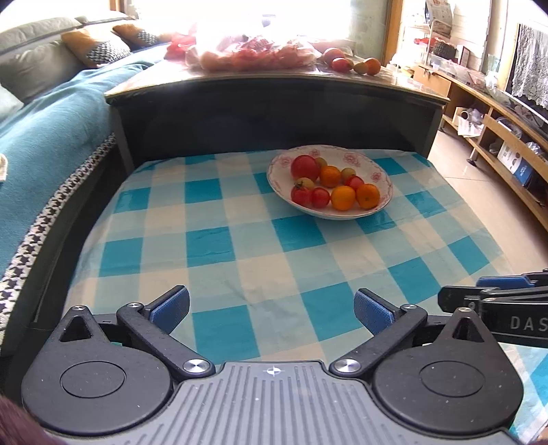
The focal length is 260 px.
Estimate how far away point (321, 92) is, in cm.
37.3
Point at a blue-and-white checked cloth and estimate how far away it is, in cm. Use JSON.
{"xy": [271, 275], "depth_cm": 26.7}
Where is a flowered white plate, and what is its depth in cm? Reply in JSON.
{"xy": [337, 156], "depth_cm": 40.3}
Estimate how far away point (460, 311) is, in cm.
7.7
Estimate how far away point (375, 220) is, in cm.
32.9
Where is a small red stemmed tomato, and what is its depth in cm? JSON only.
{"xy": [320, 196], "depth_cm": 31.9}
